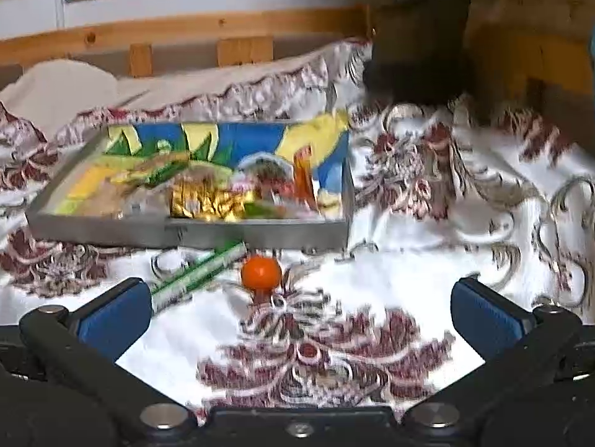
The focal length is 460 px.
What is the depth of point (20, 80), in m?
0.811
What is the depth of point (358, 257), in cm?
38.9
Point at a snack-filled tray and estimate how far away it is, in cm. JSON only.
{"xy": [156, 185], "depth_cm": 45.8}
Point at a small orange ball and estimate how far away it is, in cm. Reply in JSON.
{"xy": [259, 272], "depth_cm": 37.3}
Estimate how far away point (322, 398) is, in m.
0.255
